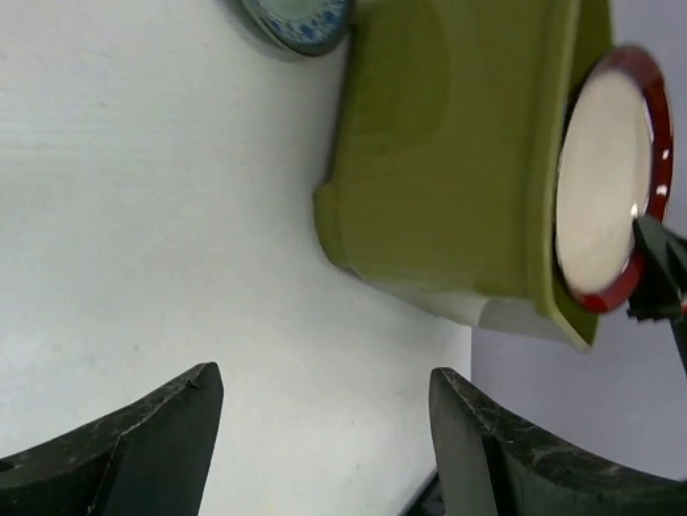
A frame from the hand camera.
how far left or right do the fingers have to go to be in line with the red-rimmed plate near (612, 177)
Seen from the wrist camera, the red-rimmed plate near (612, 177) is offset from the fingertips by 23.4 centimetres right.

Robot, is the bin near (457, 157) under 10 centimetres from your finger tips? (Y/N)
N

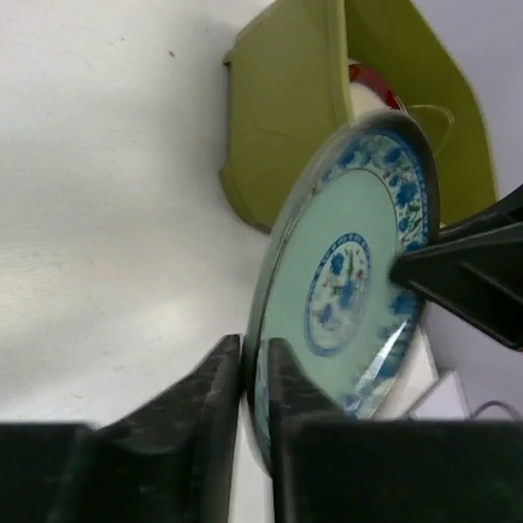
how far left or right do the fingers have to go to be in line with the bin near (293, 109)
Seen from the wrist camera, the bin near (293, 109) is offset from the fingertips by 2.2 centimetres right.

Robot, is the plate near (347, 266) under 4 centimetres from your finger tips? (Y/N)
N

